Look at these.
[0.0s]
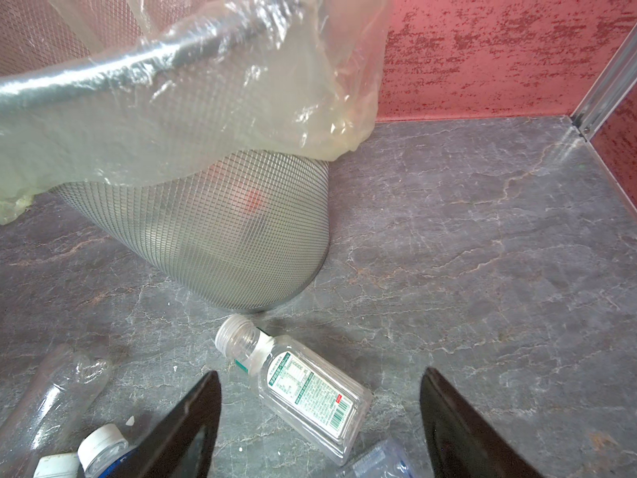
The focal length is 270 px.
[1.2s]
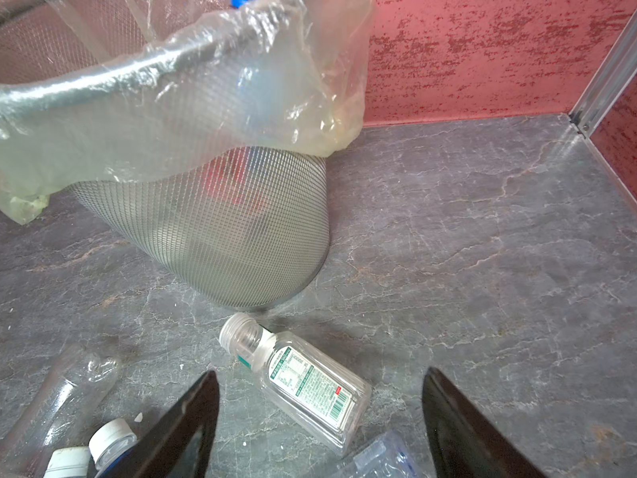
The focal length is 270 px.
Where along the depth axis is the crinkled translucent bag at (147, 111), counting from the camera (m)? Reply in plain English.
0.114 m or so.
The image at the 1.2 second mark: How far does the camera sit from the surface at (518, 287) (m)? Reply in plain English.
0.319 m from the camera.
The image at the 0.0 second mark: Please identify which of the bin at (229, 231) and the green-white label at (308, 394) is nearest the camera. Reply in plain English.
the bin
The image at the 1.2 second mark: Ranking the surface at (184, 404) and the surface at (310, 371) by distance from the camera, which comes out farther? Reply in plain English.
The surface at (310, 371), by depth.
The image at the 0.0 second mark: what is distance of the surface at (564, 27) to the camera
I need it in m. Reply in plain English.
I'd estimate 0.388 m.
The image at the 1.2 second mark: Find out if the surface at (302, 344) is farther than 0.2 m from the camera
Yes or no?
Yes
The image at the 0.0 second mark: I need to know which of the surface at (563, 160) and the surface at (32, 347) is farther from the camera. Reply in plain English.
The surface at (563, 160) is the farther one.
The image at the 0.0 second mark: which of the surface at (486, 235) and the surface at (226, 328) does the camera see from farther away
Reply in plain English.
Farther: the surface at (486, 235)
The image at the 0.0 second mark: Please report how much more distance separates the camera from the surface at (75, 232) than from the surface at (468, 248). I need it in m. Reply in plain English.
By about 0.085 m.
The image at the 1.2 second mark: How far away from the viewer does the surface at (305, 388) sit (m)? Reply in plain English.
0.239 m.
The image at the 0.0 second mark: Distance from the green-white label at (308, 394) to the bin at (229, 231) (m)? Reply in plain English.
Around 0.145 m, point to point.
